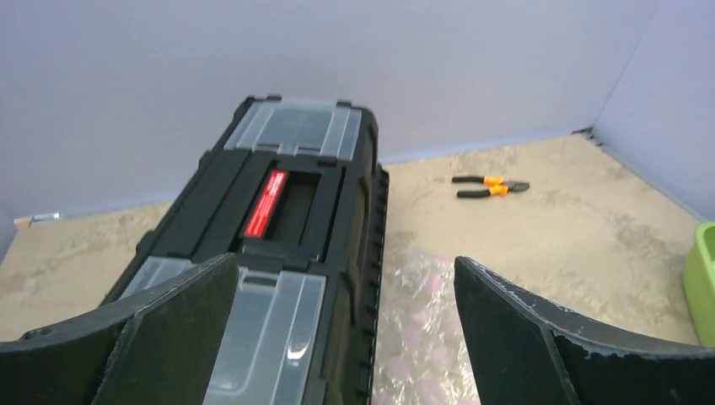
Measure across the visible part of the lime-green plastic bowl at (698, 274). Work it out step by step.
Actual size ≈ 14.8 cm
Edge pixels: (698, 228), (698, 337)
Apparent size = 337 − 228 = 109 px
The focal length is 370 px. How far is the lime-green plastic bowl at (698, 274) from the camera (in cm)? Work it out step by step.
Depth = focal length × actual size / apparent size = 370 × 14.8 / 109 = 50.2 cm
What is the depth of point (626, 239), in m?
0.601
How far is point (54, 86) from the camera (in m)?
0.485
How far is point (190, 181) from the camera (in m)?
0.350
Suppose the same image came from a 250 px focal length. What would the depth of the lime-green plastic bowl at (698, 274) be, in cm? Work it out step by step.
Depth = focal length × actual size / apparent size = 250 × 14.8 / 109 = 33.9 cm
